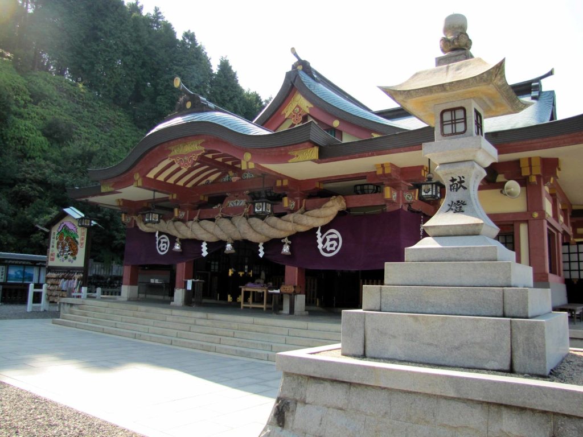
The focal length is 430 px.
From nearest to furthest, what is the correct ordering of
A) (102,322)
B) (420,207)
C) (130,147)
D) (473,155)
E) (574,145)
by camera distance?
(473,155)
(574,145)
(420,207)
(102,322)
(130,147)

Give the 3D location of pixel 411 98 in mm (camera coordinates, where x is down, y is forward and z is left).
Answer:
(-1375, 4957, -1369)

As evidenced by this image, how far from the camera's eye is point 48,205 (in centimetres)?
2438

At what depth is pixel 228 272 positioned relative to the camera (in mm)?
15852

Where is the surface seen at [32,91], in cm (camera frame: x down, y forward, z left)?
(-880, 3016, 1798)

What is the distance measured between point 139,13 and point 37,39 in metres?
12.7

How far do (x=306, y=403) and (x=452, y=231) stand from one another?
2.26 m

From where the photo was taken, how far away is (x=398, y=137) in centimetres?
827

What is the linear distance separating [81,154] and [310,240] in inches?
904

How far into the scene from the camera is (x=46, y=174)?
25.4 meters

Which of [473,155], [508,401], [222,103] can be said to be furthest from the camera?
[222,103]

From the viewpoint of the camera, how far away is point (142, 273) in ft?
57.7

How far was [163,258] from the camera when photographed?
1335 cm

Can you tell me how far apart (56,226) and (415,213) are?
12.8 metres

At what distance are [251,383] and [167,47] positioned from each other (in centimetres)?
4154

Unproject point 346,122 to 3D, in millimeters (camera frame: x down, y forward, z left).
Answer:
(-2806, 12695, -1607)

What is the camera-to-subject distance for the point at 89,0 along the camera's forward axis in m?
38.3

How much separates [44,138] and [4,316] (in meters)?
17.5

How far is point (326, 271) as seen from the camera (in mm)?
14094

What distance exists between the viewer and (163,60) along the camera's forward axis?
4047 cm

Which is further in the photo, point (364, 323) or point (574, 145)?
point (574, 145)

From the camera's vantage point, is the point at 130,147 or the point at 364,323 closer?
the point at 364,323

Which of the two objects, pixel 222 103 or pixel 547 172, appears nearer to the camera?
pixel 547 172
